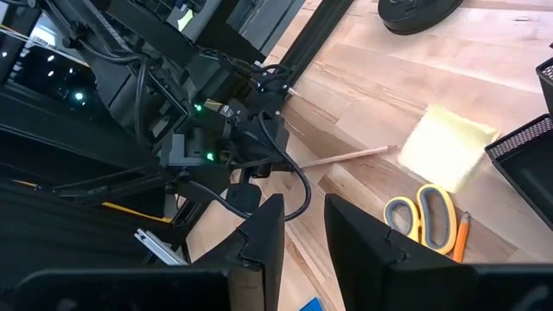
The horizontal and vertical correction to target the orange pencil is 163 mm right and 100 mm down.
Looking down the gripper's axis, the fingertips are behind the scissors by 163 mm.
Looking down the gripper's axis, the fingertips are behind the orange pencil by 129 mm.
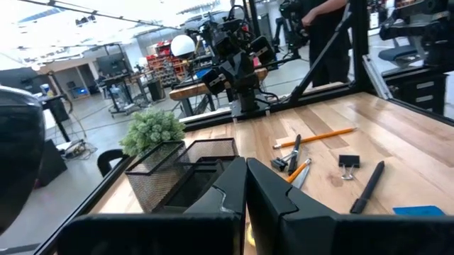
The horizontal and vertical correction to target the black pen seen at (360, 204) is 163 mm right and 141 mm down.
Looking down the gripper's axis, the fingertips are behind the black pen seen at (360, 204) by 154 mm.
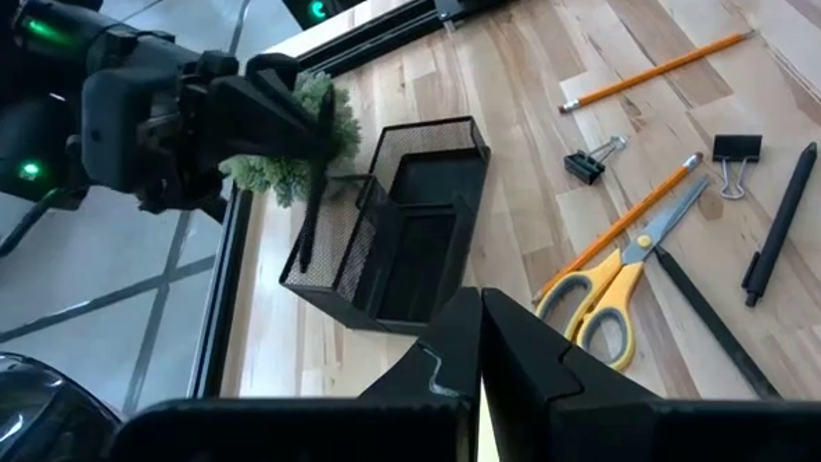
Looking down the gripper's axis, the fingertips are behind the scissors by 207 mm.
